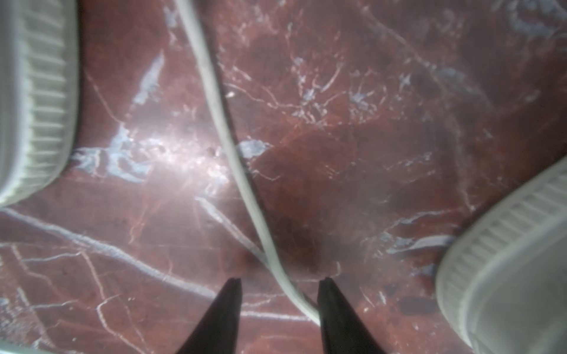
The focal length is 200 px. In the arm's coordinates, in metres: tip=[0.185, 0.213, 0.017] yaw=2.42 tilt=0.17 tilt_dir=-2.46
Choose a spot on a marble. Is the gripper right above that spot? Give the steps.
Marble: pixel (396, 106)
Going straight down, the gripper lands at: (279, 269)
Offset right in the picture ≈ 0.046 m
Offset up in the picture ≈ 0.078 m
Picture right, in the arm's axes = (cos(yaw), sin(yaw)) = (cos(2.42), sin(2.42)) = (-0.751, 0.661)
Picture up, in the arm's axes = (-sin(yaw), cos(yaw)) = (-0.661, -0.751)
Move = offset right · picture right + offset up · picture up = 0.046 · (-0.751, 0.661) + 0.078 · (-0.661, -0.751) = (-0.086, -0.028) m
Target = tip + move = (0.185, 0.213) + (-0.086, -0.028) = (0.099, 0.185) m
Distance to move = √((-0.086)² + (-0.028)²) = 0.090 m
Lined up (within 0.02 m)? 0.090 ≥ 0.02, so no
